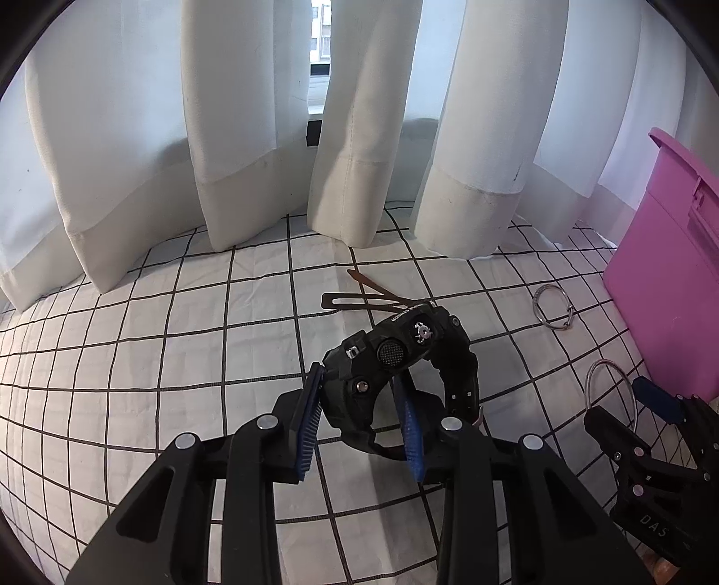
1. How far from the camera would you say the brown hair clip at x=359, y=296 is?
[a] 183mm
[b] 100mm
a
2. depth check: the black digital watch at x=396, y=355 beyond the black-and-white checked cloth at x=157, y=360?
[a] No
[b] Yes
a
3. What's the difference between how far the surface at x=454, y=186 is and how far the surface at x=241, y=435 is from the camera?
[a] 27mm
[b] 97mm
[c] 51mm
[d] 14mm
b
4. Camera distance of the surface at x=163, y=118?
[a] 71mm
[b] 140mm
b
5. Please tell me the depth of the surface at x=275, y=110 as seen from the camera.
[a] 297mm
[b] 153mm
b
